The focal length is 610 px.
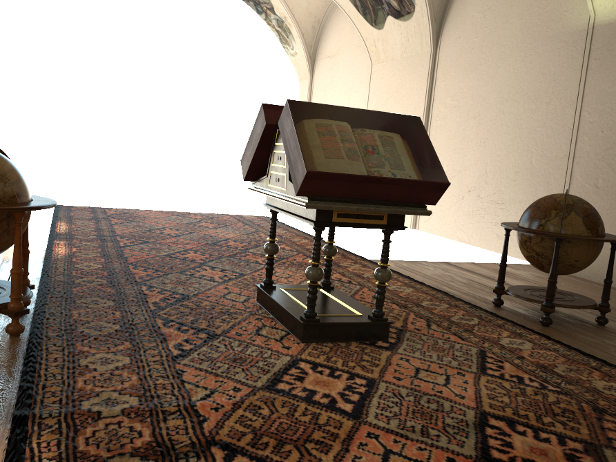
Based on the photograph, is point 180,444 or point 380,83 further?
point 380,83

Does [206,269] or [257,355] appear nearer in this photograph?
[257,355]

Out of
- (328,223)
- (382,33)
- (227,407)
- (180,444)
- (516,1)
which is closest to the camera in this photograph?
(180,444)

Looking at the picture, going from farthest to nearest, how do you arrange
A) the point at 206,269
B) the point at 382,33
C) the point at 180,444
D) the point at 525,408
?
the point at 382,33, the point at 206,269, the point at 525,408, the point at 180,444

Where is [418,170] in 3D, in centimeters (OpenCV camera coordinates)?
(88, -48, 490)

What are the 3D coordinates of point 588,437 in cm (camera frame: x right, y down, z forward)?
(168, 124, 368)

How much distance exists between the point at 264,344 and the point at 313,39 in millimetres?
17772

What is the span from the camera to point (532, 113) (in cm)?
1120

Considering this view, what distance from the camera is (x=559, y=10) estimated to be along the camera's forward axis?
1069 centimetres

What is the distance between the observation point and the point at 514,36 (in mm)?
11753

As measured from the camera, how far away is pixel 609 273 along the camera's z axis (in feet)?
21.8

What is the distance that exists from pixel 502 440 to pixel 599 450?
558 millimetres

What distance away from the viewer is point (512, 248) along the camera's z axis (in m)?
11.5

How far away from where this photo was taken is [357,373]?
14.4 feet

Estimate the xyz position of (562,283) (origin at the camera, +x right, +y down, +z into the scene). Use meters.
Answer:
(3.81, 0.79, 9.17)

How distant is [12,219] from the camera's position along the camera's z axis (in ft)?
14.9

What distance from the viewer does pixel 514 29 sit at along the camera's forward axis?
11.8m

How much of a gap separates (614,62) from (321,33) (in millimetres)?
12880

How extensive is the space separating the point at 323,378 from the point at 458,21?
1129cm

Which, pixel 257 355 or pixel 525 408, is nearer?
pixel 525 408

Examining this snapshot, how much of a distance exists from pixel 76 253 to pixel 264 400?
487cm

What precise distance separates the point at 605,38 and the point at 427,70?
17.1 feet

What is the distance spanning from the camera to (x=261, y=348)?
475cm
